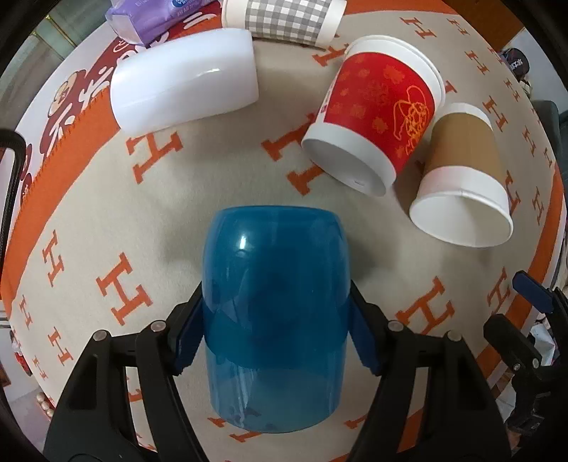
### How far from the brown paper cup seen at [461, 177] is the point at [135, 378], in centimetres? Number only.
29.6

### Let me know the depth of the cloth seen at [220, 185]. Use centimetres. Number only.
14.6

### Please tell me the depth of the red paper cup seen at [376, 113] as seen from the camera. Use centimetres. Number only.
8.7

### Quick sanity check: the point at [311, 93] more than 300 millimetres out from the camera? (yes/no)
No.

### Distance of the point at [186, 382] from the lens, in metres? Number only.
0.135

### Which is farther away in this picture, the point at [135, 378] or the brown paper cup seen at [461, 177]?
point at [135, 378]

